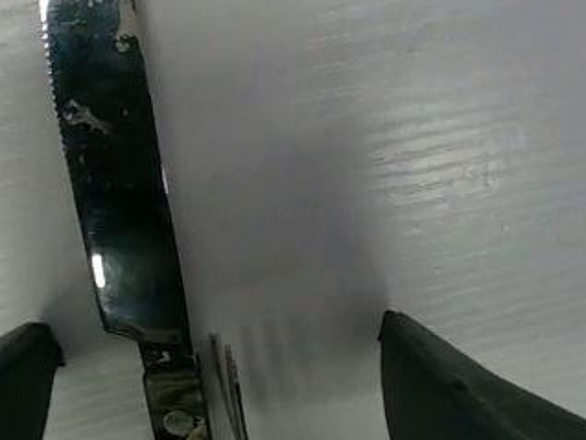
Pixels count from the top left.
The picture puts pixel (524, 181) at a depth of 14.8 cm.
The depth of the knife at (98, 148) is 12.9 cm.
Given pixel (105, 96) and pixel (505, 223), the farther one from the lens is pixel (505, 223).
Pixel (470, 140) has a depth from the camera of 14.3 cm.
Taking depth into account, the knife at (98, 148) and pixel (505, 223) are 8.2 cm apart.
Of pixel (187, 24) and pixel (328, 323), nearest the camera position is pixel (187, 24).
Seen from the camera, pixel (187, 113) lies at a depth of 13.4 cm.
